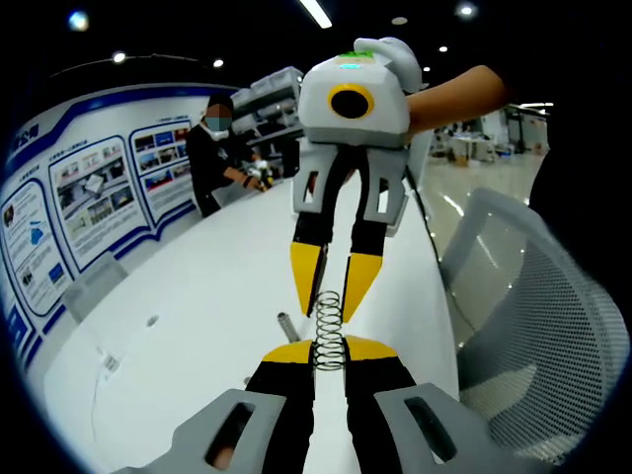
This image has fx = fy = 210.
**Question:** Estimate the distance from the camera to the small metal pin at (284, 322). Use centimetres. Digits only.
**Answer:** 25.3

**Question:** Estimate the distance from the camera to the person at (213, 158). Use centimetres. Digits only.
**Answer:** 124.7

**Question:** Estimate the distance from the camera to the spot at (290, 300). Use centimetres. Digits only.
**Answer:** 35.8

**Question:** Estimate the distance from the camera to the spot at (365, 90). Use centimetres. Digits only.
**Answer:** 9.5

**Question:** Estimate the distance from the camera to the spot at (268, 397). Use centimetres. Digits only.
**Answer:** 5.2

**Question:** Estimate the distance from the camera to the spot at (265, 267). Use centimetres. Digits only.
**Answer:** 48.2

